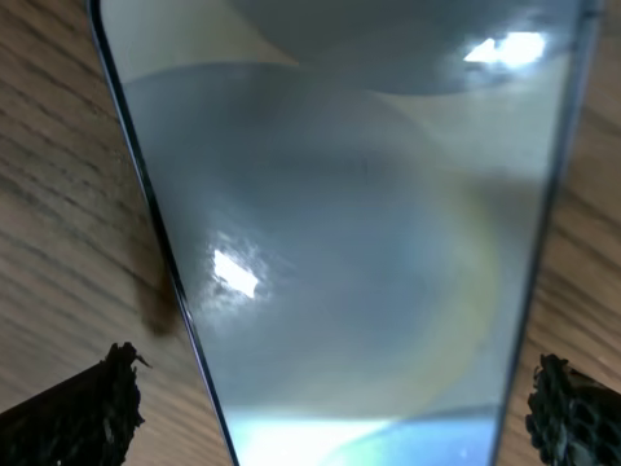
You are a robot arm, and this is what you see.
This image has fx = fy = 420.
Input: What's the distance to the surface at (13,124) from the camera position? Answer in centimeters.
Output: The depth is 8.3cm.
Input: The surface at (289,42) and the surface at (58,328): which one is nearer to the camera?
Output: The surface at (289,42).
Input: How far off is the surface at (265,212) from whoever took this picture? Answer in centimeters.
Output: Depth: 8.9cm.
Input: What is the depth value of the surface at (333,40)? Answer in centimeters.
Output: It's about 7.3cm away.
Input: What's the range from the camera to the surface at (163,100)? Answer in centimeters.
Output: The camera is 7.9cm from the surface at (163,100).
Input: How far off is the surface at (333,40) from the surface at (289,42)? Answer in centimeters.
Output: Best guess: 0.8cm.
